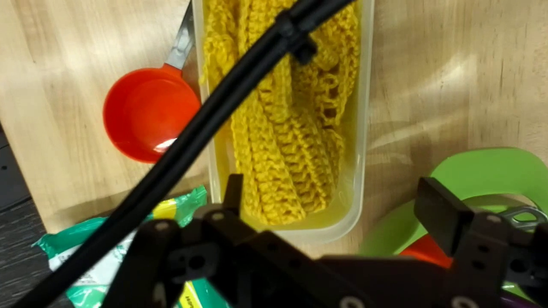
Tell me how far into the scene the point at (62,243) sits, measured from the camera. Give it in centimeters. The camera depth at the point at (62,243) is 29 centimeters.
Does the point at (13,128) appear deeper in the image than the point at (493,279)? yep
Estimate the camera's range to the red measuring cup at (146,115). Give it in centimeters. The camera is separated from the red measuring cup at (146,115) by 28 centimeters.
how far between the red measuring cup at (146,115) and the point at (159,25)
Give it in centimeters. From the red measuring cup at (146,115) to the point at (159,25) it is 8 centimeters.
From where the camera is, is the point at (350,59) the more distant one compared to the point at (159,25)? nope
In the actual world, the point at (68,146) is how far from the metal handle at (181,45), in centimeters? The distance from the point at (68,146) to the metal handle at (181,45) is 15 centimeters.
